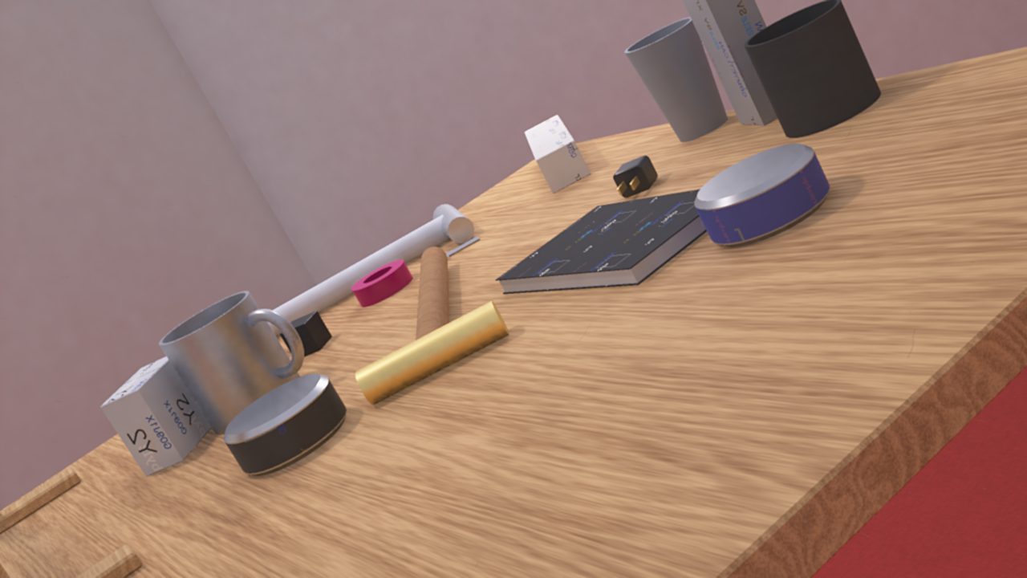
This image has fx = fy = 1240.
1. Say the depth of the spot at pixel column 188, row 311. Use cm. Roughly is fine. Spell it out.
Four hundred forty-three centimetres
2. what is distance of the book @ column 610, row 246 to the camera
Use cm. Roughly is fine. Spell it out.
Ninety-one centimetres
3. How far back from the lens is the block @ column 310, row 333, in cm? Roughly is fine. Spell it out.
One hundred twelve centimetres
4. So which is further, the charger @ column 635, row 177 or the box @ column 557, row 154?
The box
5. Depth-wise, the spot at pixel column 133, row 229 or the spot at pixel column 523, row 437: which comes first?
The spot at pixel column 523, row 437
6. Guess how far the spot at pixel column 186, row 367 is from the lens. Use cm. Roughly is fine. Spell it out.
One hundred centimetres
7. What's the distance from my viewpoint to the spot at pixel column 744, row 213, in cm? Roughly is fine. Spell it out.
Seventy-nine centimetres
